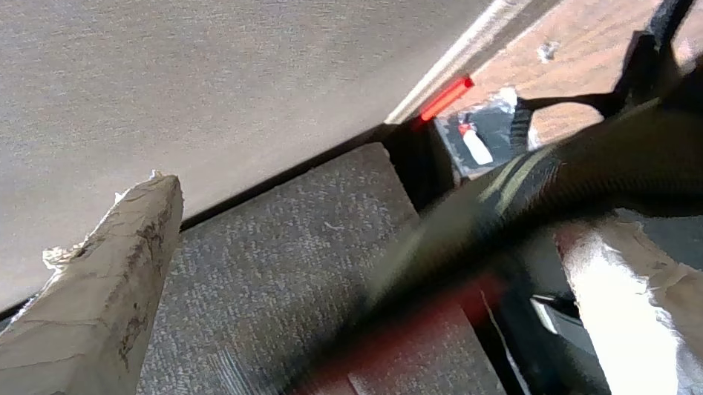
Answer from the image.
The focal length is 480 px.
Roughly how much farther back than the surface at column 187, row 35 is the surface at column 398, row 177? Answer: 53.8 cm
Roughly how much farther back than the surface at column 381, row 101 is the surface at column 344, row 173? Answer: 15.4 cm
Roughly how much farther back than the surface at column 514, row 7 is the surface at column 471, row 134? Answer: 28.4 cm
